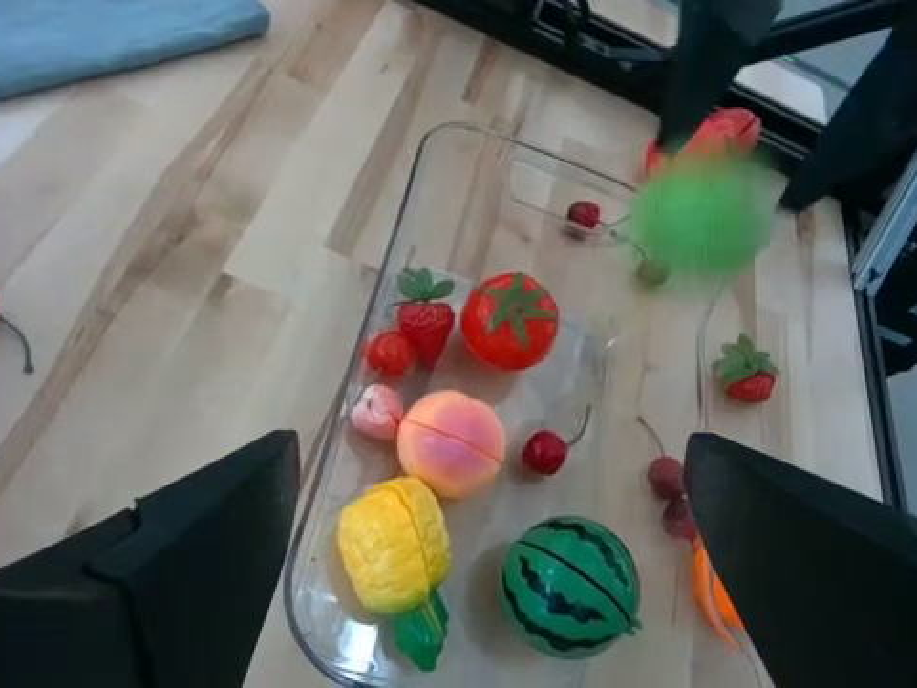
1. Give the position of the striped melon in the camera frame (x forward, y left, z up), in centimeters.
[26.2, -5.7, -10.0]
